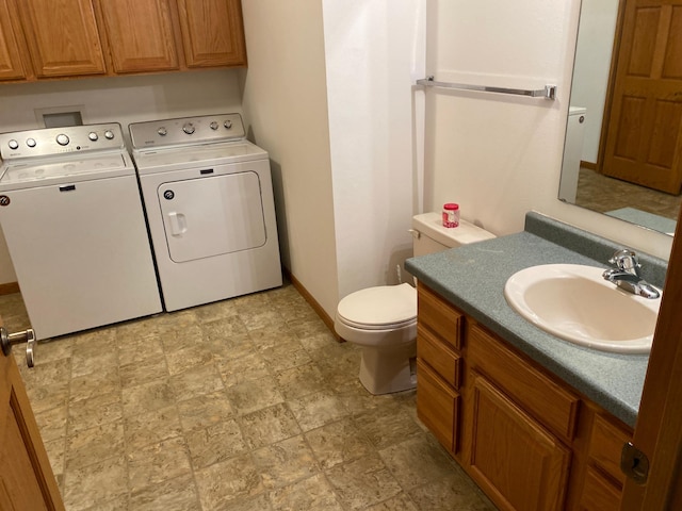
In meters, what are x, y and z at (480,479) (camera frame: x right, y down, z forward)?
(0.45, 0.73, 1.72)

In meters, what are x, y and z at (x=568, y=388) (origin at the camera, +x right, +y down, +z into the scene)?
(0.54, 0.31, 1.25)

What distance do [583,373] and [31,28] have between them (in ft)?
10.4

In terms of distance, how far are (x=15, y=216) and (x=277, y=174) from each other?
1443 millimetres

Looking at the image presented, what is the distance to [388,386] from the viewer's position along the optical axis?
2414 mm

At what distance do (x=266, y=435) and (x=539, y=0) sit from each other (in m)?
1.93

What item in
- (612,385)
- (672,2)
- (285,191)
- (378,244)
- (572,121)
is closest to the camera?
(612,385)

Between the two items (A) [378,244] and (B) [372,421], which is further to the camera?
(A) [378,244]

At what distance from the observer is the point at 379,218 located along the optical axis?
8.79 feet

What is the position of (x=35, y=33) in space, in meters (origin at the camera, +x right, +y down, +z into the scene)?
(-1.67, -1.21, 2.89)

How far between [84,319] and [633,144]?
2861 mm

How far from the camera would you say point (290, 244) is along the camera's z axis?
341 cm

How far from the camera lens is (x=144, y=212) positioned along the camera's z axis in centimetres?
302

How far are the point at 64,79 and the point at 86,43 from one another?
248 mm

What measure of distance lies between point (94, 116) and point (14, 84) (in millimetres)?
462

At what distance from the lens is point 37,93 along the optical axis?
3287 mm

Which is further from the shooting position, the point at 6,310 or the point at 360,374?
the point at 6,310

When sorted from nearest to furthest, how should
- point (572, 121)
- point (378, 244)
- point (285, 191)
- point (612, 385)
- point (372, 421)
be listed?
point (612, 385)
point (572, 121)
point (372, 421)
point (378, 244)
point (285, 191)

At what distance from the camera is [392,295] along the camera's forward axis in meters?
2.44

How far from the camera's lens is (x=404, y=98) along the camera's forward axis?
2496 mm

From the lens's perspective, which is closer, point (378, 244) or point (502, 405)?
point (502, 405)

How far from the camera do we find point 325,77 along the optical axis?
2326mm

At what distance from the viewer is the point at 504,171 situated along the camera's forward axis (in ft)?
6.93
